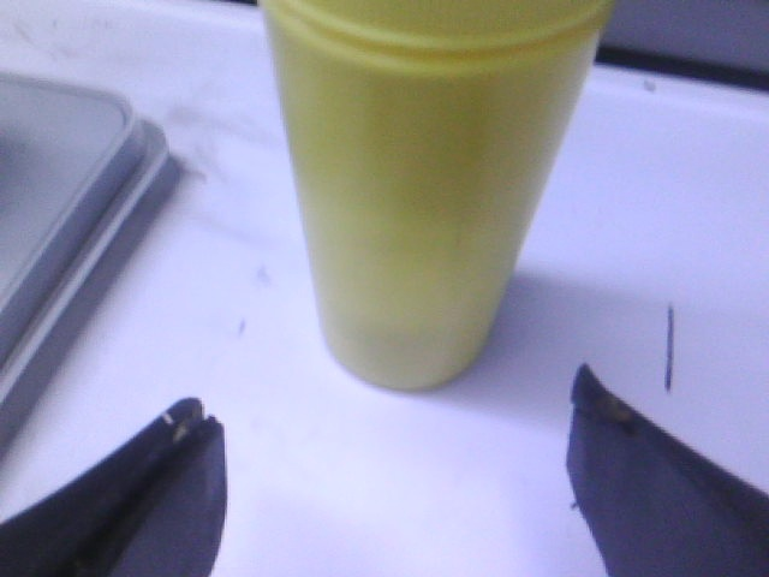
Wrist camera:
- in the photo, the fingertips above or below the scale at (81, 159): below
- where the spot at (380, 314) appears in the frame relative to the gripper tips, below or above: above
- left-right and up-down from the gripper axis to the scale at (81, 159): left: 12cm; up: 3cm
